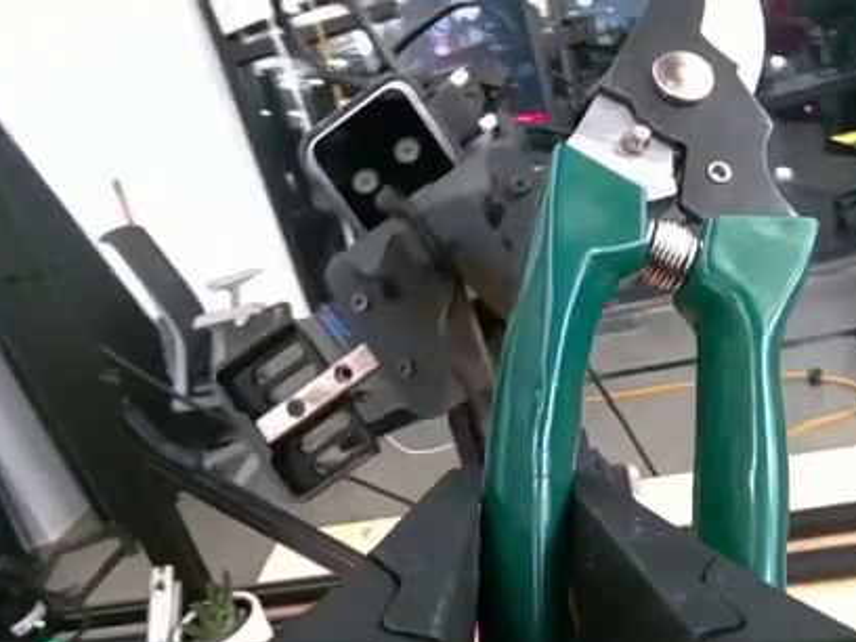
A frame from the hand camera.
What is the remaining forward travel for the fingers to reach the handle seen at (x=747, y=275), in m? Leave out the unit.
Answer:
0.021
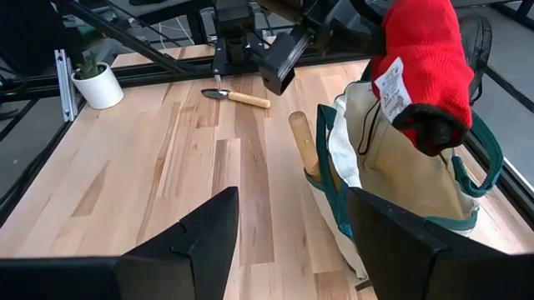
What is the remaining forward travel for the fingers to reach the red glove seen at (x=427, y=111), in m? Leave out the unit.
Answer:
0.083
